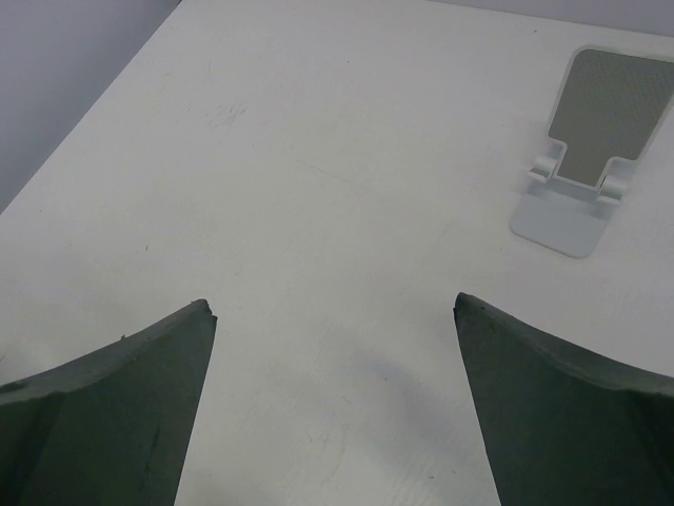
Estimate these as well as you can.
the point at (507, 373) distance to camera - 4.1 in
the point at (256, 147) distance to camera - 19.1 in
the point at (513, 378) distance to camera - 4.0 in
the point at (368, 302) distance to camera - 14.4 in
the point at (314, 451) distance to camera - 13.0 in
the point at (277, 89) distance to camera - 20.2 in
